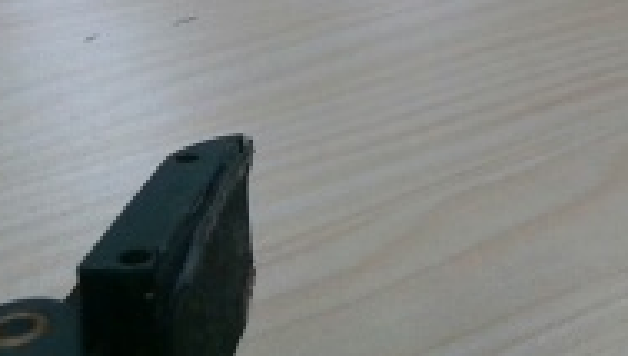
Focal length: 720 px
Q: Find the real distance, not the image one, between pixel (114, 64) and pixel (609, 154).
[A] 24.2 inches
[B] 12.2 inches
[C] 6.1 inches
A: [C]
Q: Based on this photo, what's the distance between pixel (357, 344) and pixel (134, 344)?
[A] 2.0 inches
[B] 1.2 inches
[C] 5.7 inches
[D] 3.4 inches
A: [D]
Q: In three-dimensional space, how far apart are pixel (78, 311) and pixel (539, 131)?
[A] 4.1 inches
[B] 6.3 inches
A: [B]
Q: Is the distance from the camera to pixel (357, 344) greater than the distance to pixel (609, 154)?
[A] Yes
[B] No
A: [B]
